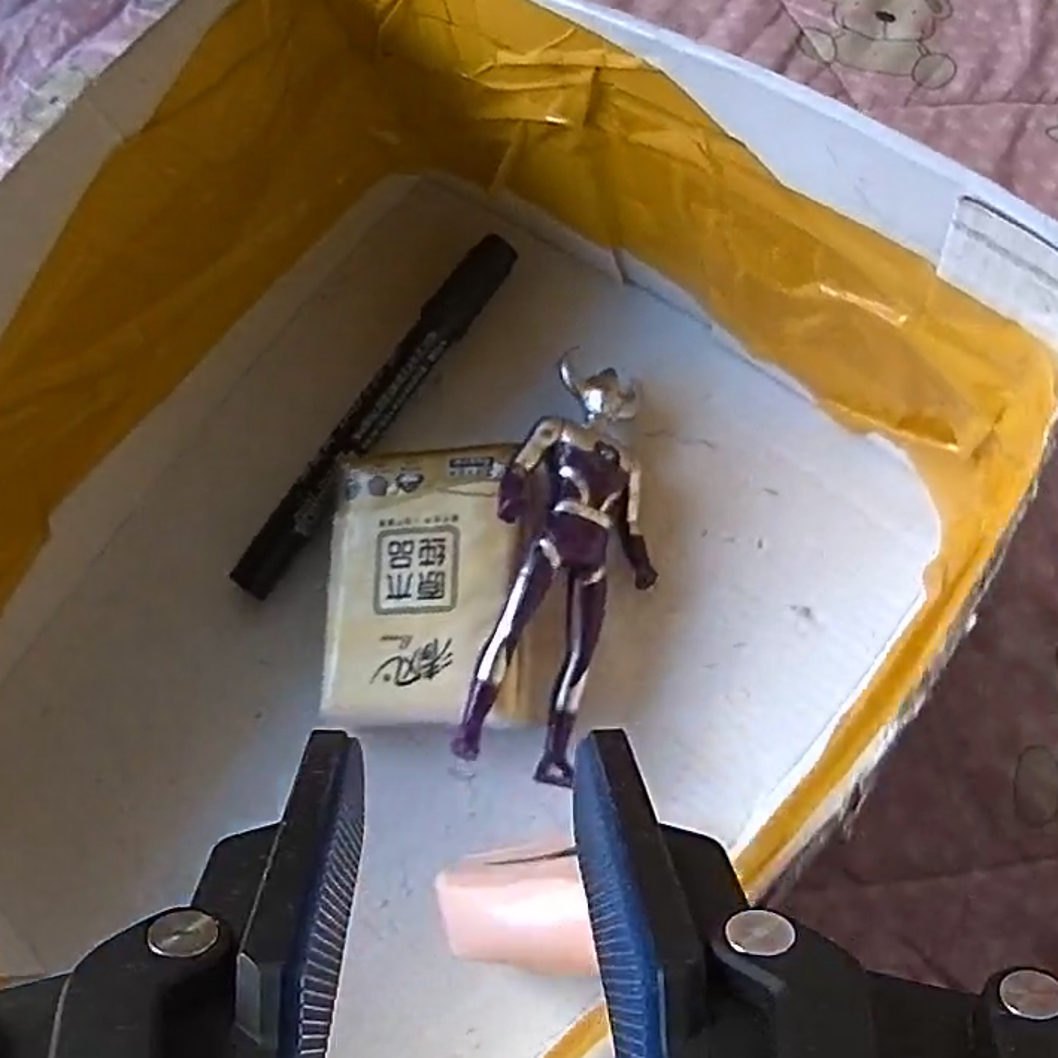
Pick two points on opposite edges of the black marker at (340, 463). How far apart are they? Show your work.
Real size ≈ 13.5 cm
Opposite edges: (246, 593), (504, 239)
Size in the image = √((504 − 246)² + (593 − 239)²) = 438 px
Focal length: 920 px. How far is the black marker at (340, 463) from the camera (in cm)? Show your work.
Depth = focal length × real size / size in the image = 920 × 13.5 / 438 = 28.4 cm
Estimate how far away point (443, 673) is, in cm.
22.9
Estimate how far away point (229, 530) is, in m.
0.29
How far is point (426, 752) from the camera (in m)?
0.25
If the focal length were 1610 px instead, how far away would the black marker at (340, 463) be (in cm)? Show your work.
Depth = focal length × real size / size in the image = 1610 × 13.5 / 438 = 49.6 cm
